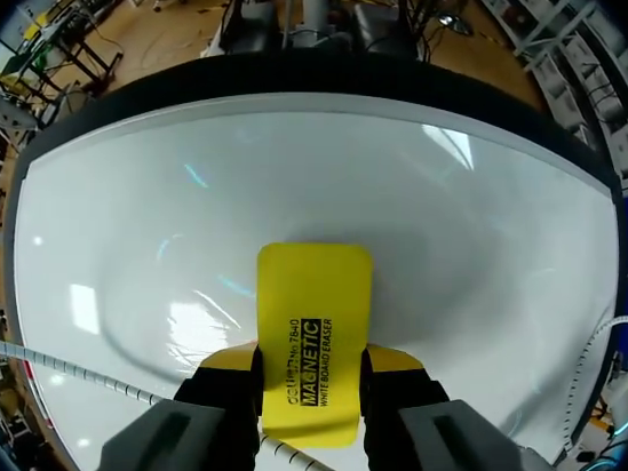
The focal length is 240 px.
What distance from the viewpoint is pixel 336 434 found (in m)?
0.08

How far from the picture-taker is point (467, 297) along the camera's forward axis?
125 millimetres

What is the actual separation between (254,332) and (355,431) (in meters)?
0.07

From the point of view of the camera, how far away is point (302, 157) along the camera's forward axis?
132 mm

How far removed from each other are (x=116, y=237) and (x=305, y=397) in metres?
0.16

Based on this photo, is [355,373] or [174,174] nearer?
[355,373]

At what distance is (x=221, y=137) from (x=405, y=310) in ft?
0.49

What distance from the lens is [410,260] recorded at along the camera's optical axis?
127 millimetres

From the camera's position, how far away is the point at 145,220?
127 millimetres

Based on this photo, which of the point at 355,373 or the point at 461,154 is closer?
the point at 355,373

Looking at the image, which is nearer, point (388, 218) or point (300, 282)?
point (300, 282)

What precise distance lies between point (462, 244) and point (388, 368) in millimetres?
94

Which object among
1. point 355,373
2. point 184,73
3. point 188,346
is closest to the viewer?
point 355,373

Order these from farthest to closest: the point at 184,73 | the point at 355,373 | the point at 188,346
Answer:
the point at 184,73
the point at 188,346
the point at 355,373

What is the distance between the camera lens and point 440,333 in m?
0.12

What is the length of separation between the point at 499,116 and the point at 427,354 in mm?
197

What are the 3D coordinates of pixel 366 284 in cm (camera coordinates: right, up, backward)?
(2.1, -1.9, -9.3)

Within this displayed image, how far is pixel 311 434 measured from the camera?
0.273 feet

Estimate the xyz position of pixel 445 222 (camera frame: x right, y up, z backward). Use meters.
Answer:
(0.079, 0.008, -0.129)

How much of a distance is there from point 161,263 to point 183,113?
103 millimetres

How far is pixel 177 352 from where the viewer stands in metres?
0.12

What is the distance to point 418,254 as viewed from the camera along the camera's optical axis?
0.13 metres

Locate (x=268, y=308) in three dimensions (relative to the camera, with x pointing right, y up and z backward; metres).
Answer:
(-0.018, -0.028, -0.091)
